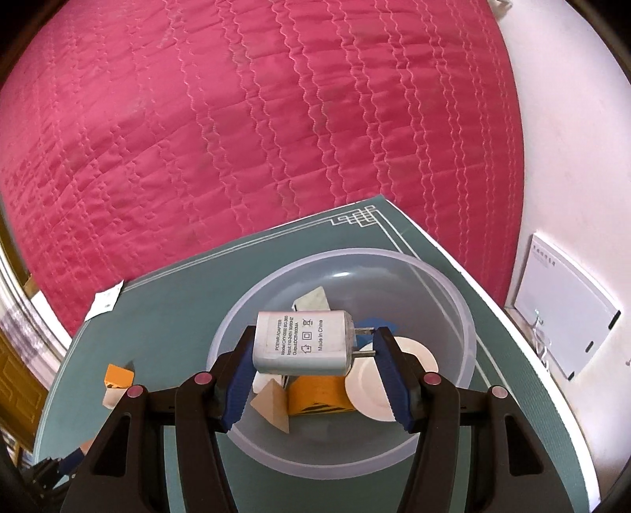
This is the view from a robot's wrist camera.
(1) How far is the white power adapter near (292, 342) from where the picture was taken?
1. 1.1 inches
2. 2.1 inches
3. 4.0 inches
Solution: 3
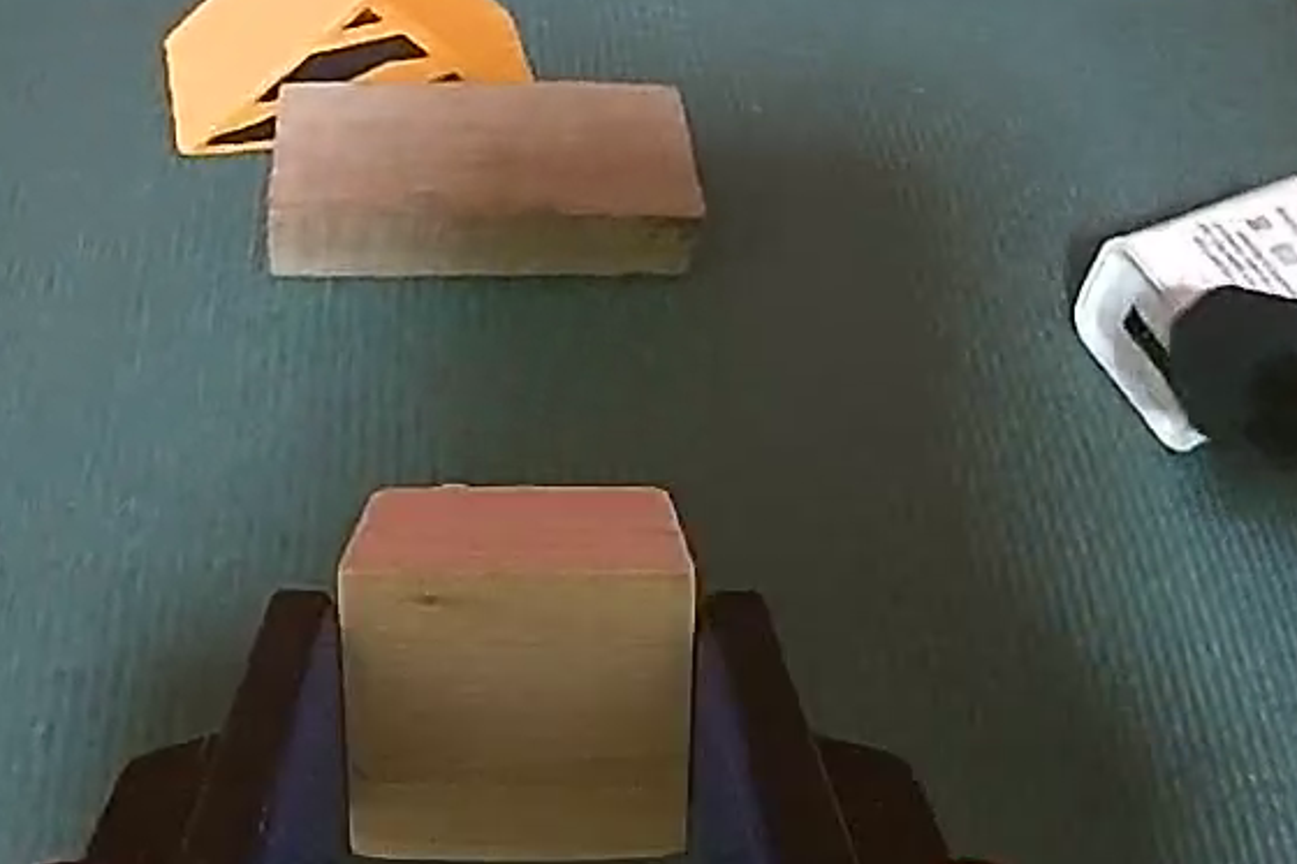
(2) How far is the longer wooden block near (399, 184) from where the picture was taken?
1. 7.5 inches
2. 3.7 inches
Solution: 1
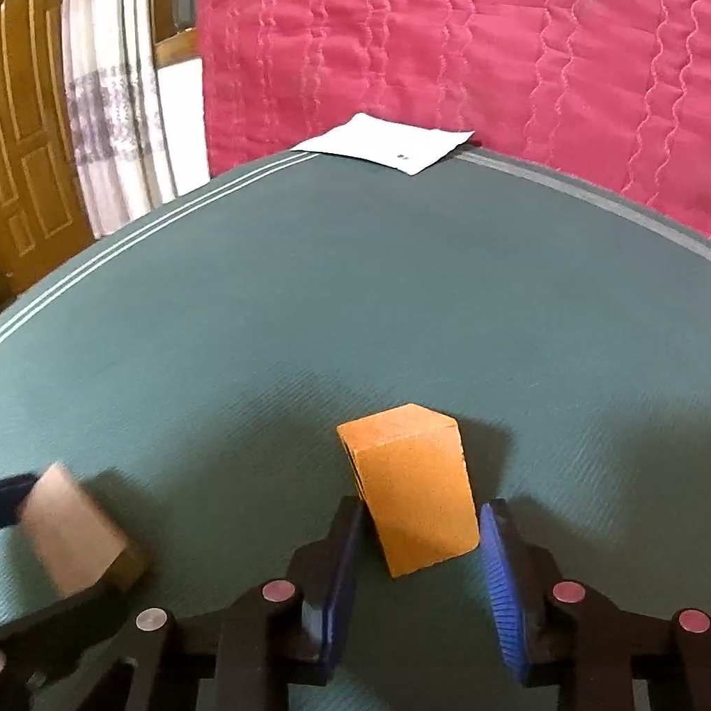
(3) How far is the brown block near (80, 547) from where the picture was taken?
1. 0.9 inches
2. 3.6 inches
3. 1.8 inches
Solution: 2
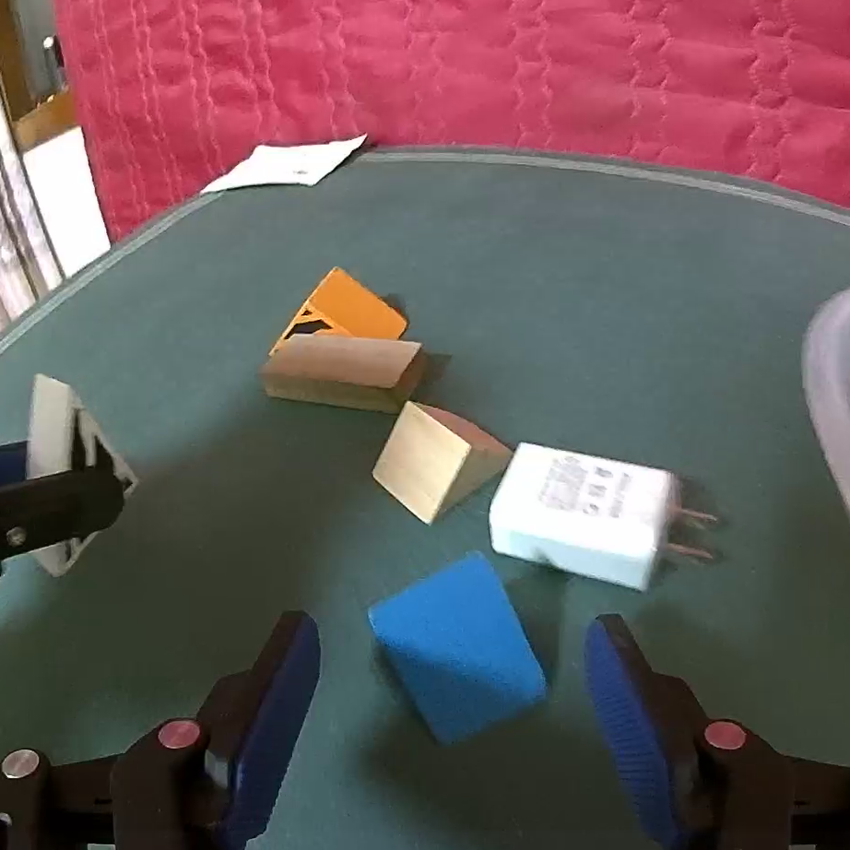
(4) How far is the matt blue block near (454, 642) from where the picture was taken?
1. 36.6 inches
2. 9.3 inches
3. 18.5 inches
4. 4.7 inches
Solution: 4
